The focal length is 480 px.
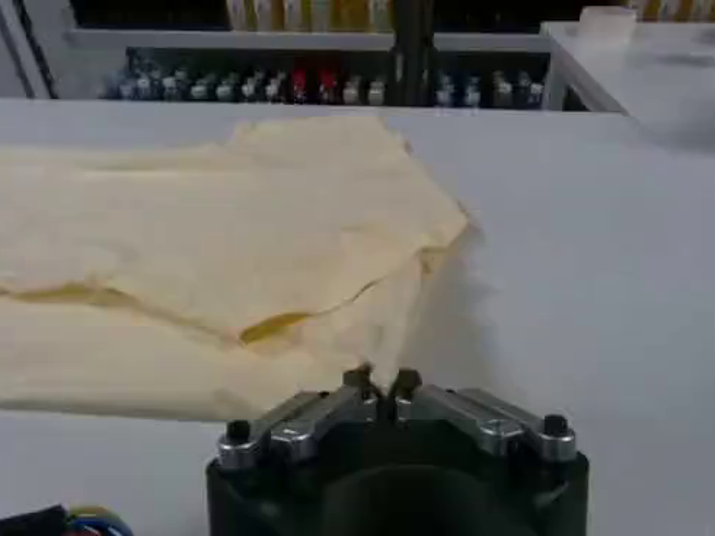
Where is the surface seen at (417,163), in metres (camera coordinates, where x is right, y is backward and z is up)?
(0.057, -0.457, 0.098)

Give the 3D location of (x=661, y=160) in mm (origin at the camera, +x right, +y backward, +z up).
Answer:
(301, -468, 106)

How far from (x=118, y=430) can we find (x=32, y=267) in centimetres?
16.9

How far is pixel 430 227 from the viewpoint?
0.365 metres

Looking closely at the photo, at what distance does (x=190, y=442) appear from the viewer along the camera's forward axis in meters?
0.228

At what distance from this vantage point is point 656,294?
308 millimetres

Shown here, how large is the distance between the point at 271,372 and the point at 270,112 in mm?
410

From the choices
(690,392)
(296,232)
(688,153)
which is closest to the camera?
(690,392)

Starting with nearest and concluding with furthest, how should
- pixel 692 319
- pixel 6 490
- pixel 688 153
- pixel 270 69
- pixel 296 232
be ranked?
pixel 6 490 < pixel 692 319 < pixel 296 232 < pixel 688 153 < pixel 270 69

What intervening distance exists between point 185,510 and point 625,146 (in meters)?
0.515

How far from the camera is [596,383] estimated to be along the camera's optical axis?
25.2 cm

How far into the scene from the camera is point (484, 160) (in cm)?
47.1

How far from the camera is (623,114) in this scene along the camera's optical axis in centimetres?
59.0

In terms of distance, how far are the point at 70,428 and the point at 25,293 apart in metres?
0.128

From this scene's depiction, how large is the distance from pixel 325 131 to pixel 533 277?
0.291 m

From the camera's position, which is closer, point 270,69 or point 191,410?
point 191,410

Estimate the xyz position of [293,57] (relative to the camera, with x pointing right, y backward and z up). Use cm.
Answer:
(-19.1, -145.5, 62.8)

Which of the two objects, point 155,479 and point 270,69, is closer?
point 155,479

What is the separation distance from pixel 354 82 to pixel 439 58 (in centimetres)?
25.6

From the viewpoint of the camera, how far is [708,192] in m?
0.417

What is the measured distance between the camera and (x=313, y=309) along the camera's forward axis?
295 mm

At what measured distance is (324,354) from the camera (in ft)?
0.867

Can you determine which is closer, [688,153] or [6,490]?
[6,490]
